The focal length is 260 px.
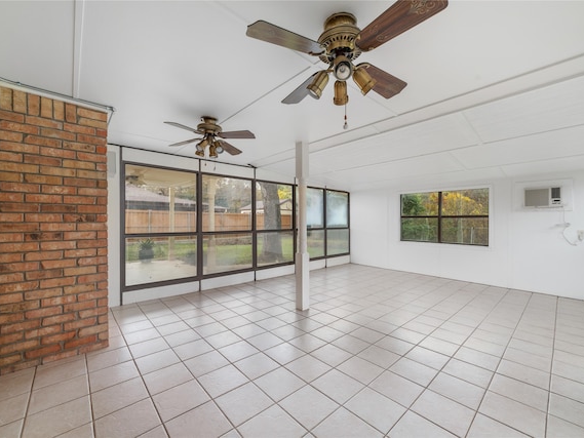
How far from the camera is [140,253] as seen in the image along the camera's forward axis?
455 cm

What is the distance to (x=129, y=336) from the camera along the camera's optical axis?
3110 millimetres

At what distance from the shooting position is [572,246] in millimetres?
4611

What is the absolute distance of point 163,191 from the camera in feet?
15.8

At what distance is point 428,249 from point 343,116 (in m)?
4.89

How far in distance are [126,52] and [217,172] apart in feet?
11.6

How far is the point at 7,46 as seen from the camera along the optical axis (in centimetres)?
183

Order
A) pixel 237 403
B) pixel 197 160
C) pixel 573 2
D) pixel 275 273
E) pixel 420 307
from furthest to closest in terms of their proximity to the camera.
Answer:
1. pixel 275 273
2. pixel 197 160
3. pixel 420 307
4. pixel 237 403
5. pixel 573 2

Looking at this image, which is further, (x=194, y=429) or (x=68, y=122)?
(x=68, y=122)

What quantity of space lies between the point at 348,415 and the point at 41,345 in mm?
2887

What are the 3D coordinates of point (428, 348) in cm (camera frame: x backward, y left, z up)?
(-284, -150, -142)

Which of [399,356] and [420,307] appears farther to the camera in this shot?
[420,307]

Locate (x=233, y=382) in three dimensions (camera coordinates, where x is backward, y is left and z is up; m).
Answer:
(-2.26, 0.51, -1.42)

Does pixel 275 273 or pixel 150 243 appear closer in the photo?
pixel 150 243

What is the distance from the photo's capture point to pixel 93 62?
2.00 meters

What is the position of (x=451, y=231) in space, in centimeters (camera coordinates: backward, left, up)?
(-620, -383, -29)

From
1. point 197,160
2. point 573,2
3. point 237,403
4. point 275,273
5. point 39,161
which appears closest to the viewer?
point 573,2

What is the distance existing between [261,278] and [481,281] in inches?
192

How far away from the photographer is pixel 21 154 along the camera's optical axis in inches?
95.5

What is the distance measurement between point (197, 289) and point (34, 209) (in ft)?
9.96

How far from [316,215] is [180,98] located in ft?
17.8

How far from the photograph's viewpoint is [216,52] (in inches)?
73.6

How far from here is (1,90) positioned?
7.64ft
